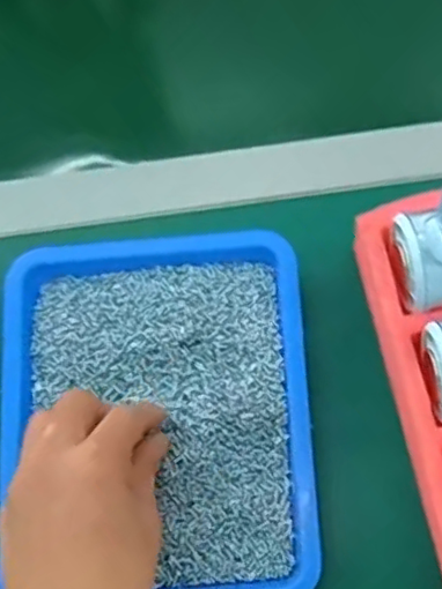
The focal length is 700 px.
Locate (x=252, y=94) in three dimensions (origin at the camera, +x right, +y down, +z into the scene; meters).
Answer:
(0.033, -0.184, 0.696)

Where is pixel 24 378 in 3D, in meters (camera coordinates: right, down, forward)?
(-0.114, 0.051, 0.426)

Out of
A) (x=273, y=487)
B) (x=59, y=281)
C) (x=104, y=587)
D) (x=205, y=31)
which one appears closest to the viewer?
(x=104, y=587)

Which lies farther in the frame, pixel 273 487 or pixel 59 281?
pixel 59 281

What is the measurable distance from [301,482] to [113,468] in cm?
11.0

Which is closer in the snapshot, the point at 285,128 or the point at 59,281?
the point at 59,281

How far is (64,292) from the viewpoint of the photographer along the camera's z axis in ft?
1.466

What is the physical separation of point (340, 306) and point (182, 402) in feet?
0.381

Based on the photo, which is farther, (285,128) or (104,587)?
(285,128)

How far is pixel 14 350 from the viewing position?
43.0 cm

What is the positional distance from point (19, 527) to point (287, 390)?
159 millimetres

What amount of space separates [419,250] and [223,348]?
0.126m

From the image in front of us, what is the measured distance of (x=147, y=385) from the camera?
423 millimetres

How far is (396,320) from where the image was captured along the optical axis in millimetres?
385

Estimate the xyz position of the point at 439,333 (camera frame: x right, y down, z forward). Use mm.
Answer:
(113, 20, 356)

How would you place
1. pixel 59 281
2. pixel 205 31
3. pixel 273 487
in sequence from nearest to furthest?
pixel 273 487 < pixel 59 281 < pixel 205 31

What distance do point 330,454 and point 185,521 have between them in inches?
3.83

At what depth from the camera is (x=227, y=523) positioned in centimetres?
38.6

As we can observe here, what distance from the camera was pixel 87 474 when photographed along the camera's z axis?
1.046 ft

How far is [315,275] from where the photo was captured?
443mm

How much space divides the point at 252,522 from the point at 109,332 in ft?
0.466

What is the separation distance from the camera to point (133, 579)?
0.315 metres

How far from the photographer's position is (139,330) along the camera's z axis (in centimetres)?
42.9
